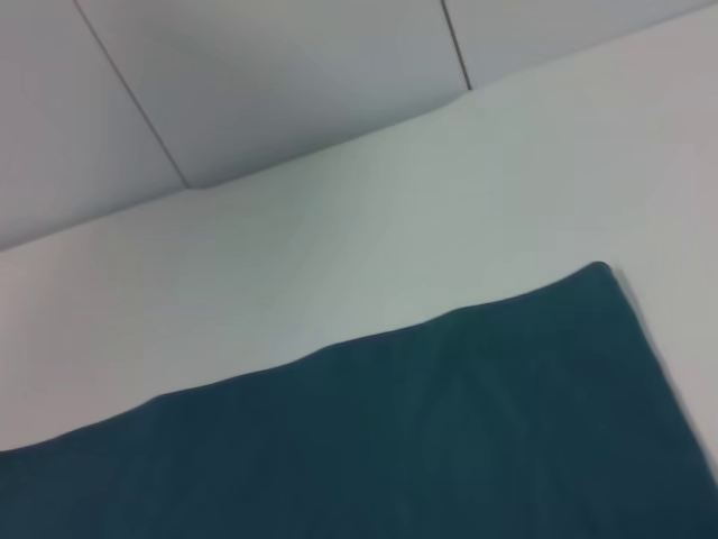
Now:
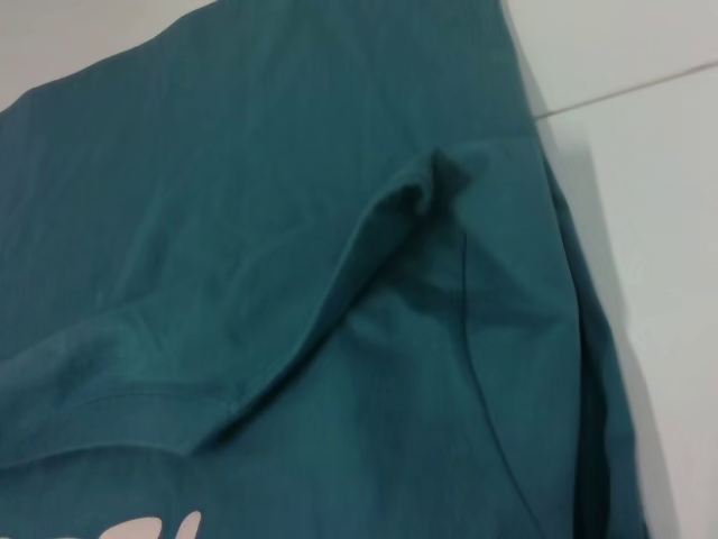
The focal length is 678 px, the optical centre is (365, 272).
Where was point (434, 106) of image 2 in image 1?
[615, 497]
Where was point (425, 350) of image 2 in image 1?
out of view
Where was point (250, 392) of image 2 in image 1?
out of view
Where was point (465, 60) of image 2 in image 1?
[642, 448]
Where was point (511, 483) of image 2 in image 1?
out of view
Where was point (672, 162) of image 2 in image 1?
out of view
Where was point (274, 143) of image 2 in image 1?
[427, 506]
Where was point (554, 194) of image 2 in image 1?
out of view
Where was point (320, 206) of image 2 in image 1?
out of view
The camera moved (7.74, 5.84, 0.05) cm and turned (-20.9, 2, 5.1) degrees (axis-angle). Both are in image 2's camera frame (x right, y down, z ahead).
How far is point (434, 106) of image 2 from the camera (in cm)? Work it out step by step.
Match in image 1: (615, 497)
Lens distortion: small
With the camera's turn undone = (615, 497) rotated by (20.9, -2, -5.1) degrees = (585, 221)
Shift in x = 585 − 434 = 151 px
Pixels from centre = 585 − 365 = 220 px
Depth = (focal length × move right − pixels from centre × move ahead) / shift = (678 × 7.74 − 220 × 0.05) / 151 = (5247.72 − 11) / 151 = 5236.72 / 151 = 34.7 cm
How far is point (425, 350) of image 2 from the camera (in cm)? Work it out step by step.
Match in image 1: out of view, so can't triangulate
Depth by eye ≈ 28.0 cm
